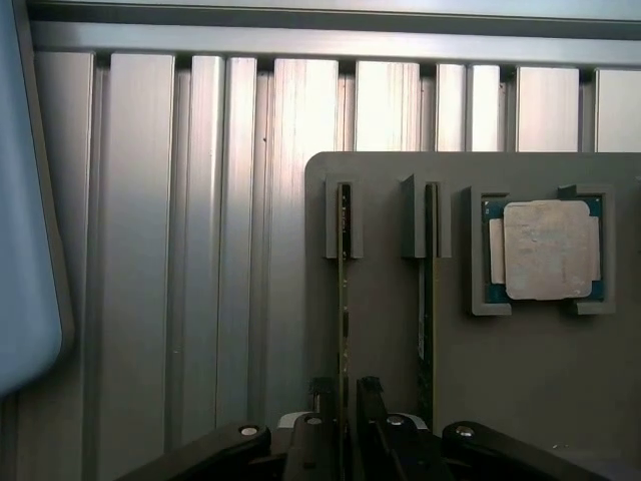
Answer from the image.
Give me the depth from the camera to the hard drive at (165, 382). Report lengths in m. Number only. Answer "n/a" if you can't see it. n/a
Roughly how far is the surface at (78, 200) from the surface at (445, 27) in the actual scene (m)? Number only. 0.200
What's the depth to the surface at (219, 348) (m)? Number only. 0.189
